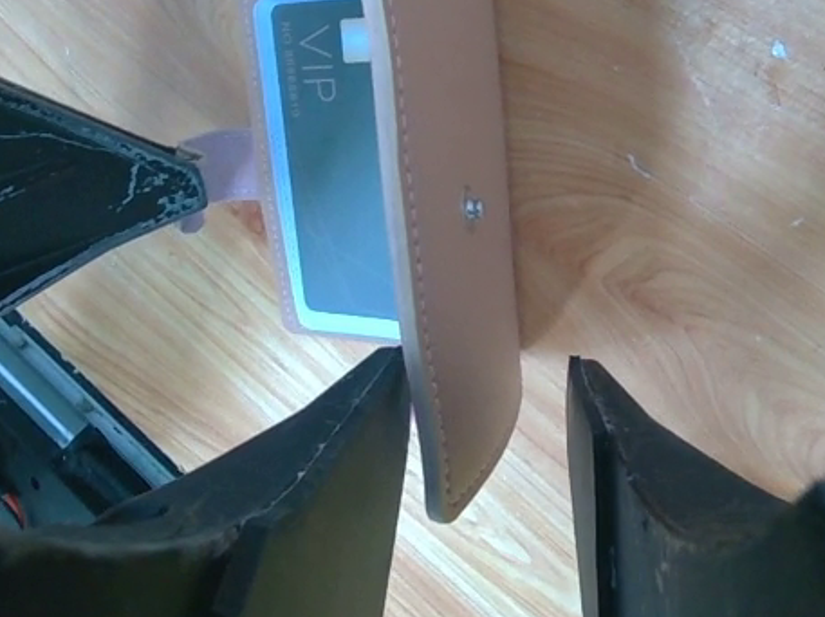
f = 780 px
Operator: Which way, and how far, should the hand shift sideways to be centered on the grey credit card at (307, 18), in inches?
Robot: 1.9 inches left to line up with the grey credit card at (307, 18).
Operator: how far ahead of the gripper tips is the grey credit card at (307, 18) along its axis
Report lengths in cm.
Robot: The grey credit card at (307, 18): 9.7 centimetres.
